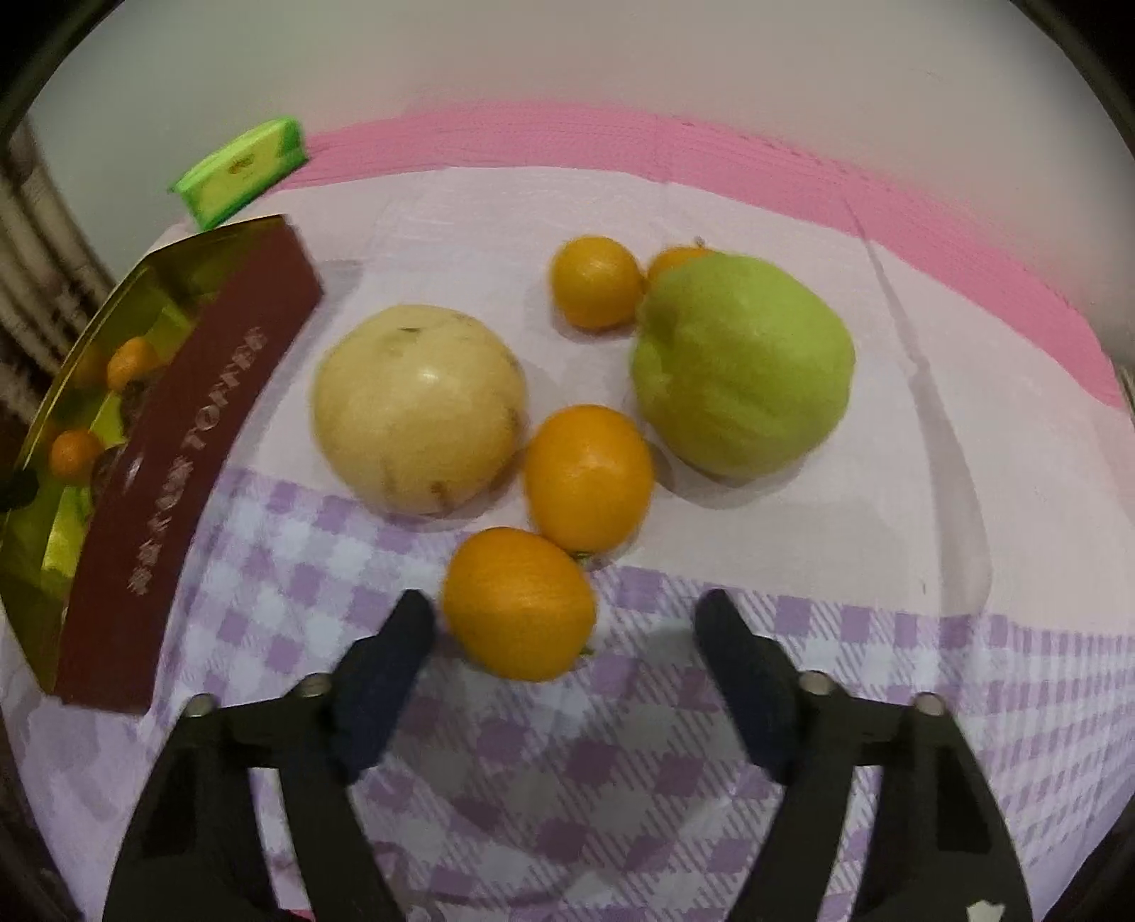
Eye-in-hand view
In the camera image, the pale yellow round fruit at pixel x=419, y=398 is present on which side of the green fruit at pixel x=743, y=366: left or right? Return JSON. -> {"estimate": "left"}
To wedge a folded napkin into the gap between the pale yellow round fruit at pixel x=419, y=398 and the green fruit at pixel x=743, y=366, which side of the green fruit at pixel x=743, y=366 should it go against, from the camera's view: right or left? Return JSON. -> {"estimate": "left"}
